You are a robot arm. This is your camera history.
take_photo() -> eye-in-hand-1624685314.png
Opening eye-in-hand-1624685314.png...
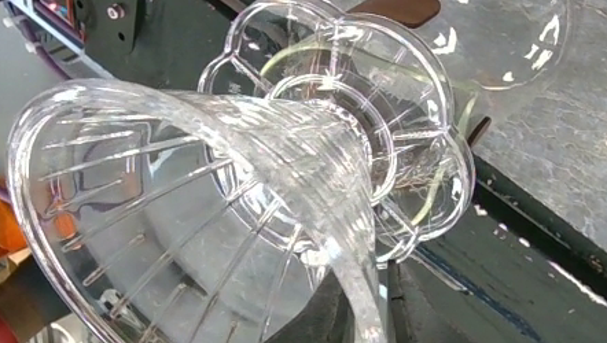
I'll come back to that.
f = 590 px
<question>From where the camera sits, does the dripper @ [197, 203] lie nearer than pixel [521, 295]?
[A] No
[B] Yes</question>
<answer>B</answer>
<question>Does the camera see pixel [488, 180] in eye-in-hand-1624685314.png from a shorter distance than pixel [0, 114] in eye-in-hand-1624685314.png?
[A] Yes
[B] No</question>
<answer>A</answer>
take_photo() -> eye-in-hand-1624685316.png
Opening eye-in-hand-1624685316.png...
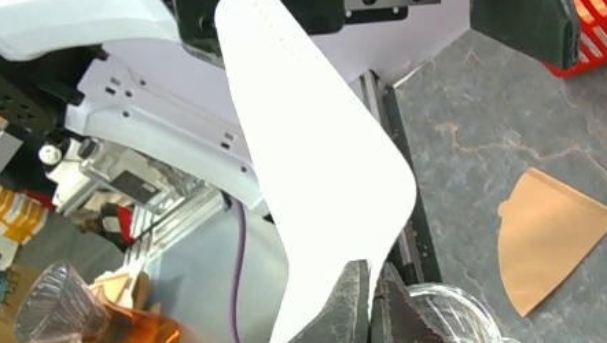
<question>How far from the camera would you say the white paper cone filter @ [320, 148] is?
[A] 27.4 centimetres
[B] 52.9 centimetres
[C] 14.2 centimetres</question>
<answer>C</answer>
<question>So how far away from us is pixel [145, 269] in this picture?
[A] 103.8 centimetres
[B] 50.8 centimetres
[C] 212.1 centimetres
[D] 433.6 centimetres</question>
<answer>A</answer>
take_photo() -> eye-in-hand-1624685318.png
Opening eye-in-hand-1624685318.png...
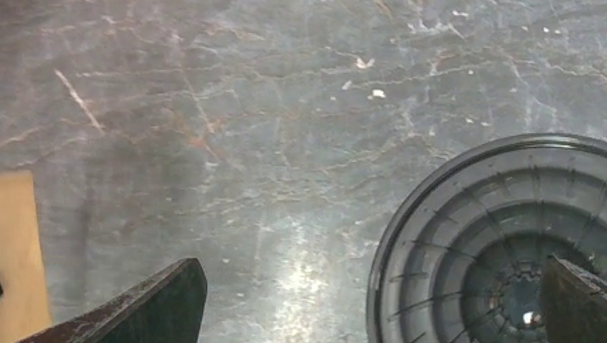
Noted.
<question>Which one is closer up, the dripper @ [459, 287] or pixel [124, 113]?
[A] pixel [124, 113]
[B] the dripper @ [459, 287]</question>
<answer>B</answer>
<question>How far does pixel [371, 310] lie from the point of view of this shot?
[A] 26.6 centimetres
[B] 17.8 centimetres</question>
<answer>B</answer>
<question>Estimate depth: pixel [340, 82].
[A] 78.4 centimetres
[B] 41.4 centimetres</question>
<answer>B</answer>
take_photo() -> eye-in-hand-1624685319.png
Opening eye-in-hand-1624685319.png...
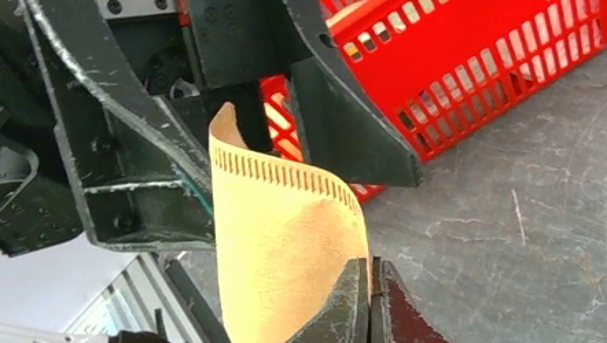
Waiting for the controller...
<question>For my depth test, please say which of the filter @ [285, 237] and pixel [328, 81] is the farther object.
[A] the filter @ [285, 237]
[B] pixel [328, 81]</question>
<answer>B</answer>
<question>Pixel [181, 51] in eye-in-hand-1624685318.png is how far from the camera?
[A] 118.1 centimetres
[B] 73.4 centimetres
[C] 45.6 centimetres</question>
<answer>C</answer>
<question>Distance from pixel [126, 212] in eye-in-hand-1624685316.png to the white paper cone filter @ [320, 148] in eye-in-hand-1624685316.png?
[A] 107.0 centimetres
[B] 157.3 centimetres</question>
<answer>A</answer>
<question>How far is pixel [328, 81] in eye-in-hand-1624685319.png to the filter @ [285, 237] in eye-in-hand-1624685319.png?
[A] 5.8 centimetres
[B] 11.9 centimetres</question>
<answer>B</answer>
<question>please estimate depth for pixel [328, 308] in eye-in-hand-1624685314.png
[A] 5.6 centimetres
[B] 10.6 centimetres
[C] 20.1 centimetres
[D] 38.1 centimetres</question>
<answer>B</answer>
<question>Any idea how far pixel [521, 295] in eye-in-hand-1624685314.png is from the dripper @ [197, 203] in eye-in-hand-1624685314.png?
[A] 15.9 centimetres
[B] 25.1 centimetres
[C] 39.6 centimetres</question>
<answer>B</answer>
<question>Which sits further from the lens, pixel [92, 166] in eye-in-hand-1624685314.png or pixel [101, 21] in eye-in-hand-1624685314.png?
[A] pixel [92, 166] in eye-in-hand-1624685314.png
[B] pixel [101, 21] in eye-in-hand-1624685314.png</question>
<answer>B</answer>
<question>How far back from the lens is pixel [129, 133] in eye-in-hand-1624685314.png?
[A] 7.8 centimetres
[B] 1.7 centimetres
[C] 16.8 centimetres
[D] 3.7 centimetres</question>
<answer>C</answer>
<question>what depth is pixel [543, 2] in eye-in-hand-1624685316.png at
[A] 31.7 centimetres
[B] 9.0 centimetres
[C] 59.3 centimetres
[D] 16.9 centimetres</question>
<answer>D</answer>
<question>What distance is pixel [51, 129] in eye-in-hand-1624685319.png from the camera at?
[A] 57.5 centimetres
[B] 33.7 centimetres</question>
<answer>B</answer>
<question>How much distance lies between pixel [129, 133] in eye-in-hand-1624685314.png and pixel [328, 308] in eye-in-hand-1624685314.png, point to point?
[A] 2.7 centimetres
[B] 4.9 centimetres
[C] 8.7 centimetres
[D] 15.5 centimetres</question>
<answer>C</answer>
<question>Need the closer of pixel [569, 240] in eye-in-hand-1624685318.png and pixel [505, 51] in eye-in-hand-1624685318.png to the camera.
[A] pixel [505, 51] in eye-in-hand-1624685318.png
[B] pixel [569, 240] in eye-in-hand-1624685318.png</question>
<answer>B</answer>
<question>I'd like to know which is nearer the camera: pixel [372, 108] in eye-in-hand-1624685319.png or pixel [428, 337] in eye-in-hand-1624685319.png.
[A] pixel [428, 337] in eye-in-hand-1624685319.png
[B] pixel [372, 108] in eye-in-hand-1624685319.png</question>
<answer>A</answer>
